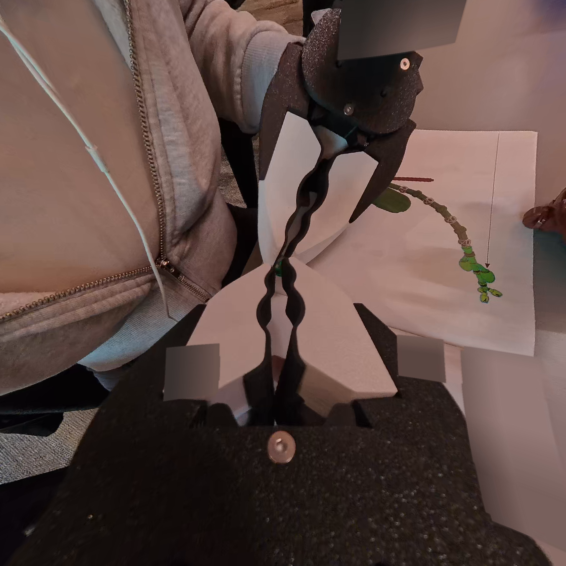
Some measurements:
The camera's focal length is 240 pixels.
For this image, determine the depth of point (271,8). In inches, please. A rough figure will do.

92 in.

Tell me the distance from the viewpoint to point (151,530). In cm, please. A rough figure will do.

4 cm.

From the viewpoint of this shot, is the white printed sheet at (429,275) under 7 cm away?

No.

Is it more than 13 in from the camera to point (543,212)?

No.

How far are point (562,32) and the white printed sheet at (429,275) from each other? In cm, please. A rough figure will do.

32 cm.

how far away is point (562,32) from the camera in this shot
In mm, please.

240 mm.

